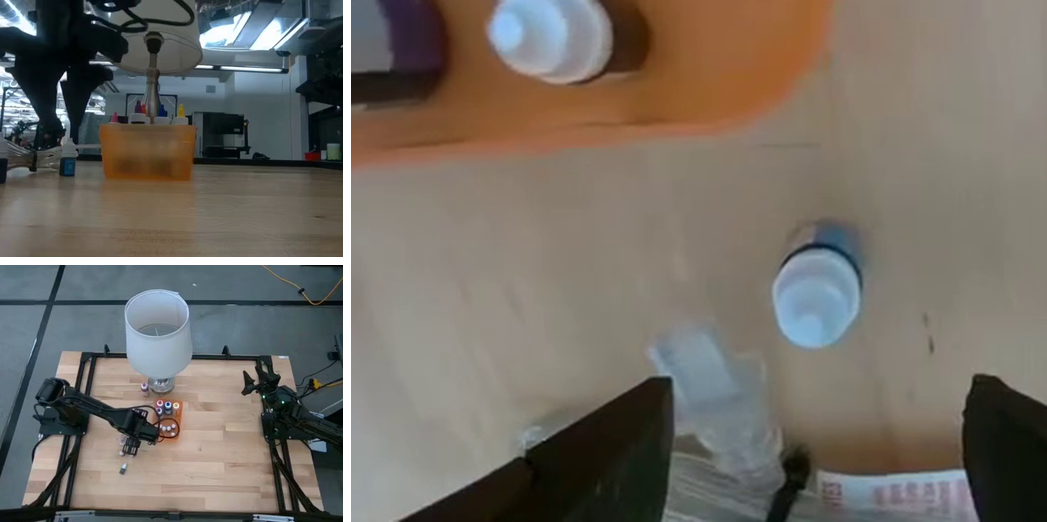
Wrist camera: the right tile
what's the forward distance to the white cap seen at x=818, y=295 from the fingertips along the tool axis Close to 0.7 inches.
